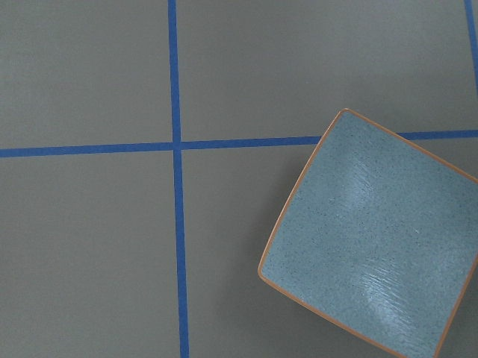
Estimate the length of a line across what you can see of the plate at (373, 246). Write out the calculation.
Actual size ≈ 21.7 cm
Edge pixels: (292, 190), (467, 284)
Apparent size = √((467 − 292)² + (284 − 190)²) = 199 px
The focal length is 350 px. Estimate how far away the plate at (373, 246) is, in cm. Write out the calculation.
Distance = focal length × actual size ÷ apparent size = 350 × 21.7 ÷ 199 = 38.2 cm
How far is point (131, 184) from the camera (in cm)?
42.1
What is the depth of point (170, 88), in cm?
43.7
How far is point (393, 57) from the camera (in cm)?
46.0
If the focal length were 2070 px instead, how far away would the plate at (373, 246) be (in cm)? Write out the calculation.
Distance = focal length × actual size ÷ apparent size = 2070 × 21.7 ÷ 199 = 225.7 cm
